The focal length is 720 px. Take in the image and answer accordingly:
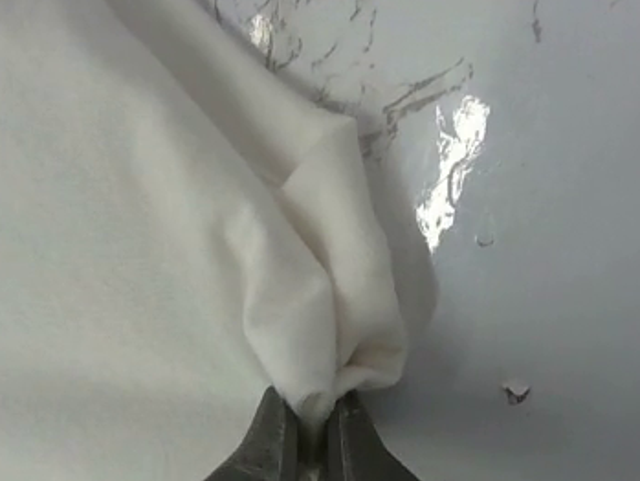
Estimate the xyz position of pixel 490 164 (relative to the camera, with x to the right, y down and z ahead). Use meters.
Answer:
(0.030, -0.013, 0.128)

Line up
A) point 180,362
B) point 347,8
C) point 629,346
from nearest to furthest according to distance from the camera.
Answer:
point 629,346, point 347,8, point 180,362

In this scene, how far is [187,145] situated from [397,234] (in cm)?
4.8

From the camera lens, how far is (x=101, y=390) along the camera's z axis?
0.589ft

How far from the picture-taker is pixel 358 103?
0.465ft

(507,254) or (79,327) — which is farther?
(79,327)

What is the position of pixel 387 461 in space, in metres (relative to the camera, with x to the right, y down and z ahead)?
(0.010, 0.032, 0.101)

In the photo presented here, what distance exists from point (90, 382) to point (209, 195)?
65 mm

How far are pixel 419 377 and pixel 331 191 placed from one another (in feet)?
0.132

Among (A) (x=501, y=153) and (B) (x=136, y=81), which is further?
(B) (x=136, y=81)

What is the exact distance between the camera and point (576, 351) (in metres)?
0.123

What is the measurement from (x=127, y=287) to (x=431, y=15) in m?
0.092

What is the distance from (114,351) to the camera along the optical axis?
17.5 centimetres

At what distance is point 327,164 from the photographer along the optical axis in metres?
0.141

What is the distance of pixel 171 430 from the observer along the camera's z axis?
171mm

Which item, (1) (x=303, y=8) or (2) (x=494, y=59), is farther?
(1) (x=303, y=8)

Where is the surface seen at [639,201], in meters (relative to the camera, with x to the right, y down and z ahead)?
(0.051, -0.006, 0.115)

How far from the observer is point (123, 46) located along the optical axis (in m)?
0.162

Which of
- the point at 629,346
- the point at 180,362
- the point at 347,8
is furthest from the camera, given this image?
the point at 180,362

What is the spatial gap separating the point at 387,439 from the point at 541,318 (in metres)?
0.042

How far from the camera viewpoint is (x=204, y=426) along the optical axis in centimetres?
16.6

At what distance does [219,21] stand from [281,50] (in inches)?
0.70

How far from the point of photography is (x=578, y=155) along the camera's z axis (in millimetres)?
120
